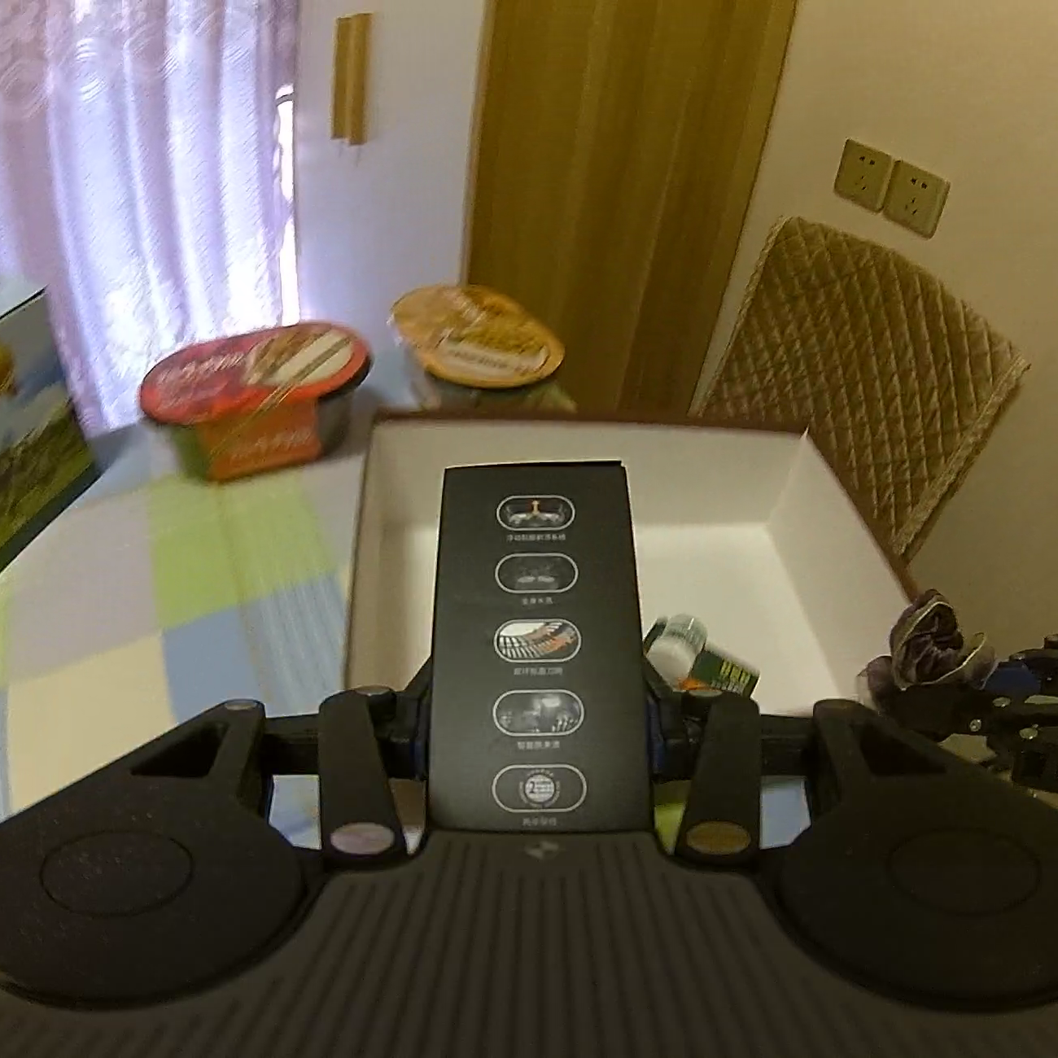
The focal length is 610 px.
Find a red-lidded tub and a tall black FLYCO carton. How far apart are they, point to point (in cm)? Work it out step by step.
Red-lidded tub: pixel (256, 402), depth ≈ 42.8 cm
Tall black FLYCO carton: pixel (536, 688), depth ≈ 10.7 cm
Gap in the image plane ≈ 25.0 cm
Depth gap = 42.8 − 10.7 = 32.1 cm
Total distance = √(gap in the image plane² + depth gap²) = √(25.0² + 32.1²) = 40.7 cm
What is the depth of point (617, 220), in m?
0.719
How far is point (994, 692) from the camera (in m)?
0.175
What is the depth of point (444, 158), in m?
0.605
